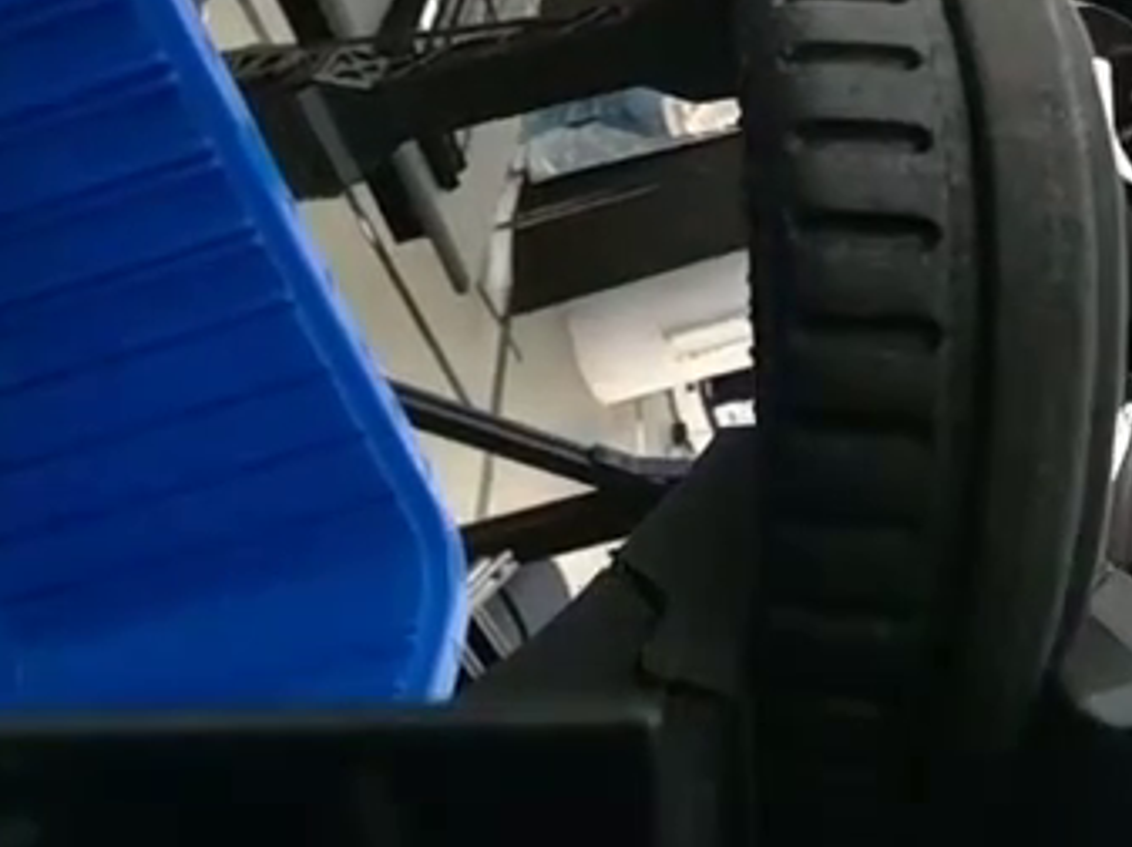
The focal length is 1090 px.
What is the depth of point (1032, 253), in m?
0.068
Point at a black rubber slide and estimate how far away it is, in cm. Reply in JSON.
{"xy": [928, 132], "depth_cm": 7.1}
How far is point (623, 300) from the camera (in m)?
3.947
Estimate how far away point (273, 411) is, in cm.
43.2
